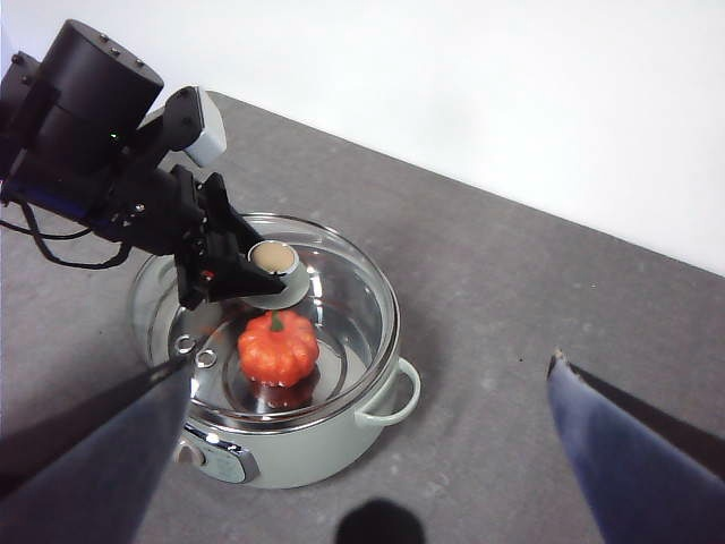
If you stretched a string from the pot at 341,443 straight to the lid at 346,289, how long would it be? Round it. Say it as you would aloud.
seventeen centimetres
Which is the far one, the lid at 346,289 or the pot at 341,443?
the lid
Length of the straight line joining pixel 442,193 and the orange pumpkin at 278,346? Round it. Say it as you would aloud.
forty-five centimetres
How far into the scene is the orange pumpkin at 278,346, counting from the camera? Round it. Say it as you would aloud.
fifty centimetres
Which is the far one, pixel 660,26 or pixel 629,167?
pixel 629,167
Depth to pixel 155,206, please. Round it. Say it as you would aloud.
thirty-seven centimetres
